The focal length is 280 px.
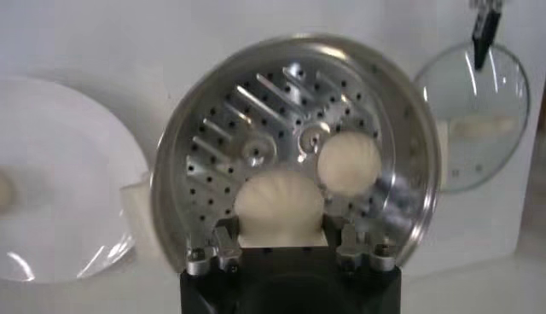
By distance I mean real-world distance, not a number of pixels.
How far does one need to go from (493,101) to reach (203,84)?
588mm

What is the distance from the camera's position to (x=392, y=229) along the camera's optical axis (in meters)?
0.350

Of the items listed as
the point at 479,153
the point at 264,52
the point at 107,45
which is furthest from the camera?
the point at 479,153

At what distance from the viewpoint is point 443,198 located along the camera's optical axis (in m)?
0.594

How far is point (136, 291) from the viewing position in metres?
0.508

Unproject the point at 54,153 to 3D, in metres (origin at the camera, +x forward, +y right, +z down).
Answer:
(0.419, -0.333, -0.013)

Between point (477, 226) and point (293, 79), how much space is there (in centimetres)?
59.2

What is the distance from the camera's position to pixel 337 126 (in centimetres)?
34.5

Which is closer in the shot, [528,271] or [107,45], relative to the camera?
[107,45]

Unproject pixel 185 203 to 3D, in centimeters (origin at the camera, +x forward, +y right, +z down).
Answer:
(32.9, -10.5, 4.9)

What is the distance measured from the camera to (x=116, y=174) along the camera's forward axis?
440 mm

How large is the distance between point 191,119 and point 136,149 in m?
0.168

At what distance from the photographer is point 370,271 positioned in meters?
0.148

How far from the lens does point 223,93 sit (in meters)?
0.308

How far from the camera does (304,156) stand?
13.61 inches

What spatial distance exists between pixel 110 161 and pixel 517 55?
2.489 ft

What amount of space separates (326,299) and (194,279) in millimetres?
65

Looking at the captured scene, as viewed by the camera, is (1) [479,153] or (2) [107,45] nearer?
(2) [107,45]

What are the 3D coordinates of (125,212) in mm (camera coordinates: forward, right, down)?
(280, -150, 51)

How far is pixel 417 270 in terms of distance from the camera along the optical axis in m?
0.633

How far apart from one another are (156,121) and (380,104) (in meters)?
0.331

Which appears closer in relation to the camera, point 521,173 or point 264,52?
point 264,52

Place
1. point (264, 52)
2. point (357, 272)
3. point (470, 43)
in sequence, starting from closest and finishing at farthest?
point (357, 272), point (264, 52), point (470, 43)
